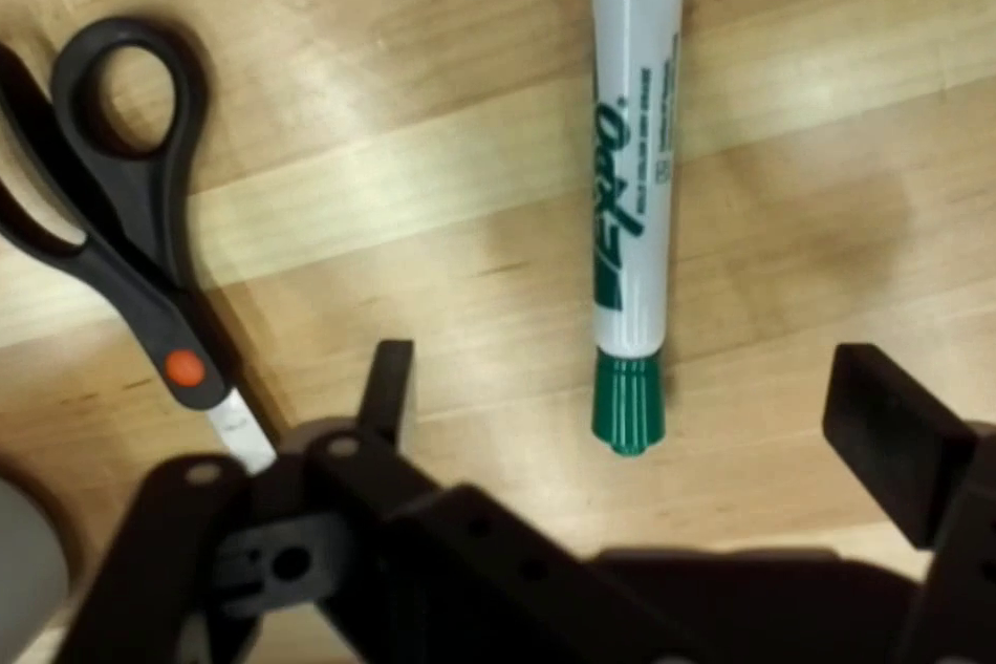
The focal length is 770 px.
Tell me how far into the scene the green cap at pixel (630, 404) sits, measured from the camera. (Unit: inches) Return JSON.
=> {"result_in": 7.3}
